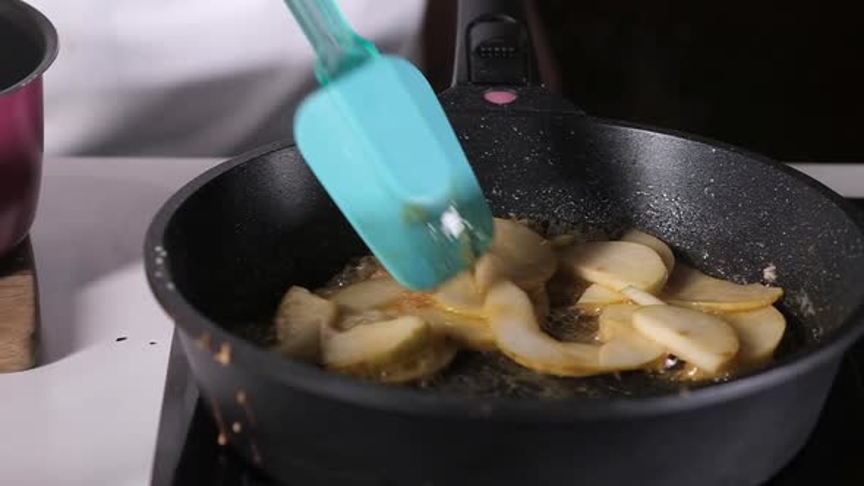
(1) The spatula head: how wide?
Solution: 5.4cm
(2) Let me know the depth of the sliced pear near <387, 350>.
Solution: 75.3cm
(3) How far does the camera sit from the spatula head?
Solution: 75.6cm
(4) What's the span of the spatula head along its longest direction?
Solution: 9.1cm
